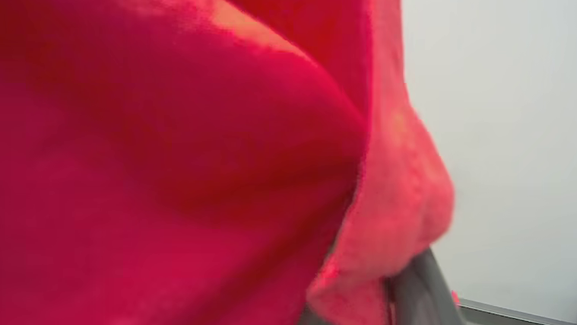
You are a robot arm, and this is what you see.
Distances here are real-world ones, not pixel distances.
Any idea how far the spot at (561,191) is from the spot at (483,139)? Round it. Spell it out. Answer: Fifteen centimetres.
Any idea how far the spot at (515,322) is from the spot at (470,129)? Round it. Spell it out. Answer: Forty-six centimetres.
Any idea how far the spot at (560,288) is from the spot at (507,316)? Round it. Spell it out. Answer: Twelve centimetres.
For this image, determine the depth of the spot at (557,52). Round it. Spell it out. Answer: Forty-six centimetres.
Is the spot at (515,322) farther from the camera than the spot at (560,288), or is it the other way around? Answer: The spot at (515,322).
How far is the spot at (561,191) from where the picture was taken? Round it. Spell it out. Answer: Fifty-two centimetres.
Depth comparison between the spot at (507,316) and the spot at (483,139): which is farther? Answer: The spot at (507,316).
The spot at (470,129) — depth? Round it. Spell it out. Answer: Fifty-five centimetres.
